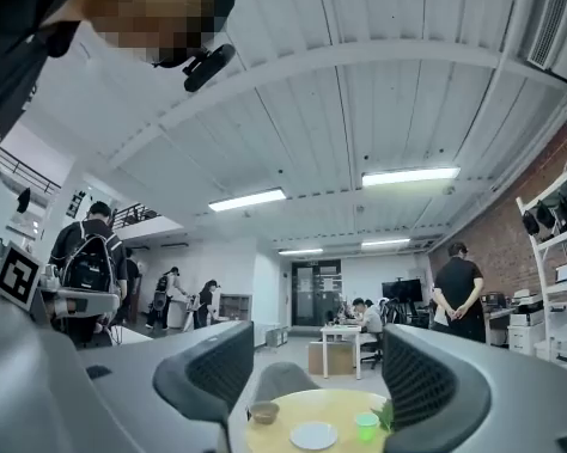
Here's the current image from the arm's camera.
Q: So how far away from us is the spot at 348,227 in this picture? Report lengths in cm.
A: approximately 418.8 cm
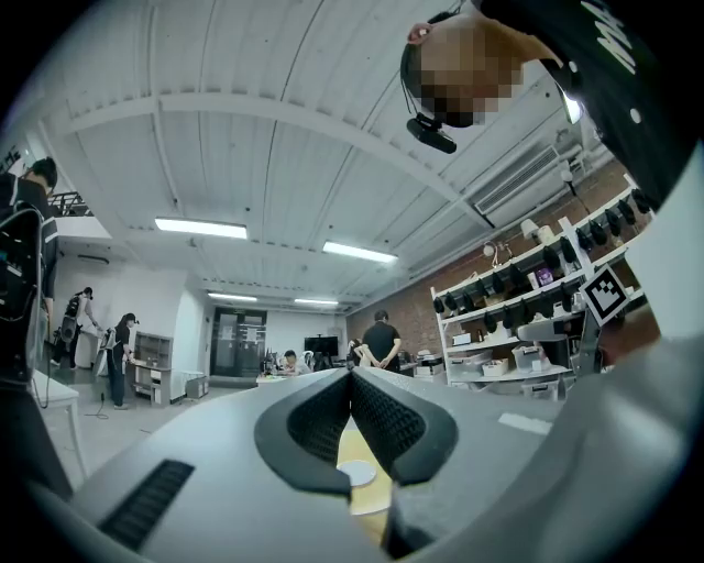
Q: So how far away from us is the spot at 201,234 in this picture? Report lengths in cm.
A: approximately 212.7 cm
